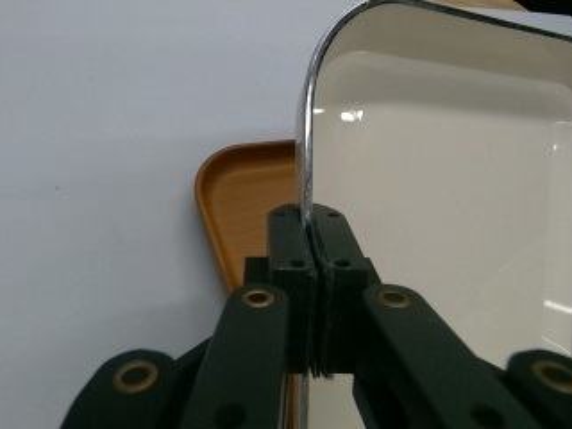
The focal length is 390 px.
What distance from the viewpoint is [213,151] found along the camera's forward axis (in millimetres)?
218

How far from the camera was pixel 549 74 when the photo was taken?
0.194m

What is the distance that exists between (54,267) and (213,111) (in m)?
0.132

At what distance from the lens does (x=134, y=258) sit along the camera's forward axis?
6.51 inches

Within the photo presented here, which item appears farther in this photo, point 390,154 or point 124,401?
point 390,154

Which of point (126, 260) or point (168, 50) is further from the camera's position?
point (168, 50)

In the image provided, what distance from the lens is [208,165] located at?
19.1cm

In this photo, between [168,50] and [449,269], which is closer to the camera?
[449,269]

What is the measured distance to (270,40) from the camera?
1.029 ft

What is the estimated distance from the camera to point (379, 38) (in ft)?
0.540

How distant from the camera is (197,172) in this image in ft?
0.612

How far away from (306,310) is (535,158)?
17.2 cm

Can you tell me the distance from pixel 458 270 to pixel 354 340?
4.40 inches

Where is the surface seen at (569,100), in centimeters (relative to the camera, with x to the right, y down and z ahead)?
(14.2, -5.7, 20.2)

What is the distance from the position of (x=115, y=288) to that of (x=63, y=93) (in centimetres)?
13.0

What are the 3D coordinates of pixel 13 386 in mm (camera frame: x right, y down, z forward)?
(-92, 58, 125)

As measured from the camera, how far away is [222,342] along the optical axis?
2.40 inches

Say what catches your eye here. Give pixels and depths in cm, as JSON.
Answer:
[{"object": "plate", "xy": [456, 195], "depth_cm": 18.1}]
